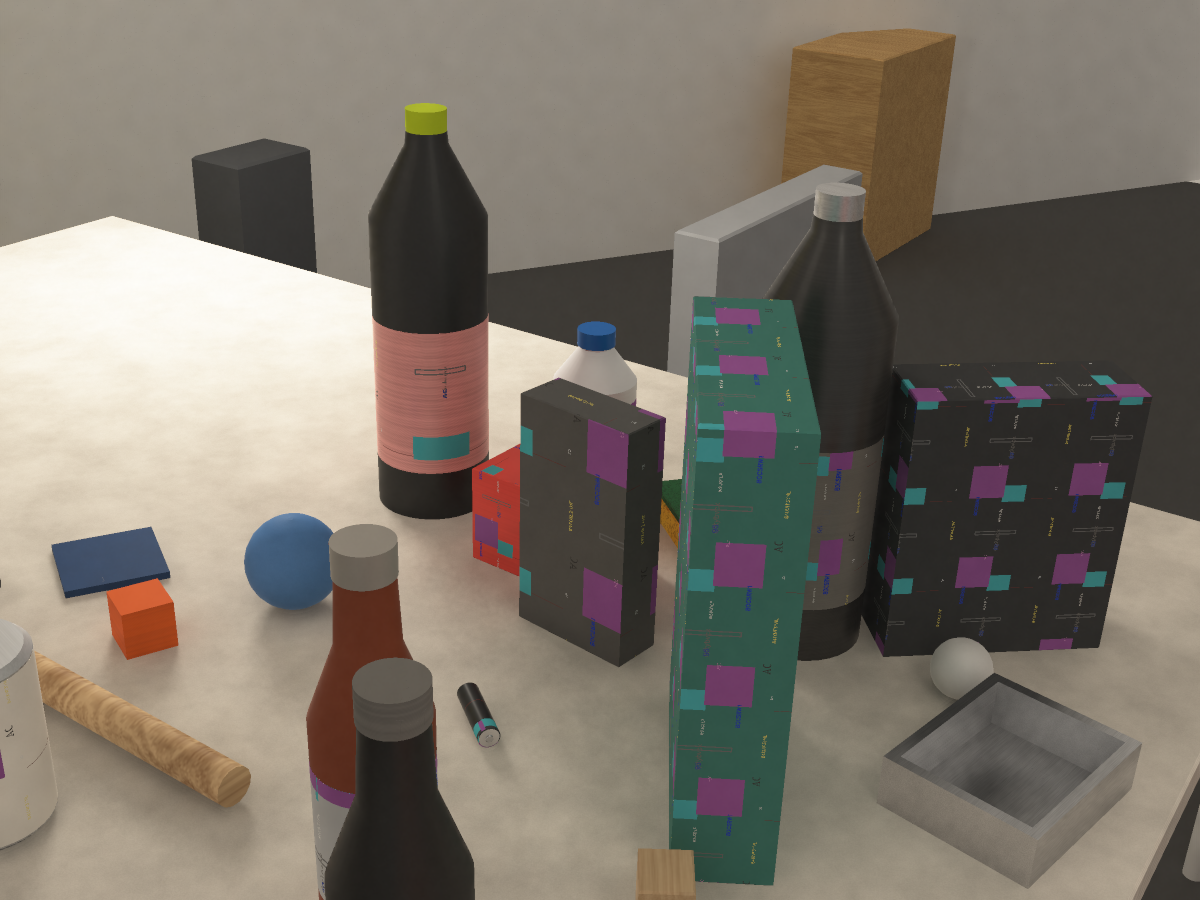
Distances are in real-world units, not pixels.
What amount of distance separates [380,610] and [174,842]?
0.254 metres

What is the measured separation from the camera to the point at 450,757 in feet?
2.867

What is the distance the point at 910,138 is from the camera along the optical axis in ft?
13.147

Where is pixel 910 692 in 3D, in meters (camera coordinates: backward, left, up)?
(-0.949, -0.202, -0.158)

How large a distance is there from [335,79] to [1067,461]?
2.835 m

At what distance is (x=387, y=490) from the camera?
3.758 ft

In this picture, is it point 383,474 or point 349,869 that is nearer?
point 349,869

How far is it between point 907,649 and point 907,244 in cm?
336.2

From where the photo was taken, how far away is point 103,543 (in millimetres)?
1080

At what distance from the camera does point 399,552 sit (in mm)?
1092

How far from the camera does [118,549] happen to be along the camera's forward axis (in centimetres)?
107.2

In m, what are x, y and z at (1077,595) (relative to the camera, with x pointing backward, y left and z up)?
(-0.980, -0.321, -0.098)

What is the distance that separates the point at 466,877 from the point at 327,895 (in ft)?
0.180

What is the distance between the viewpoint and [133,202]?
336.4 centimetres

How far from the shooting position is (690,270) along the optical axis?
210.1 centimetres

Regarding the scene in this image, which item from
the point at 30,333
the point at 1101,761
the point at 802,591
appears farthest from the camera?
the point at 30,333

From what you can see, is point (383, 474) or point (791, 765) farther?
point (383, 474)
